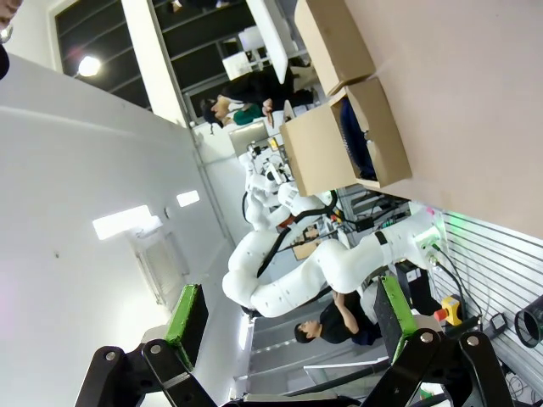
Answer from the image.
From the lens, the navy pouch at (355, 140) is about 0.7 meters away.
The navy pouch at (355, 140) and the spot at pixel (173, 45) are 5.6 meters apart.
The spot at pixel (216, 49) has a depth from the camera of 5.2 meters.
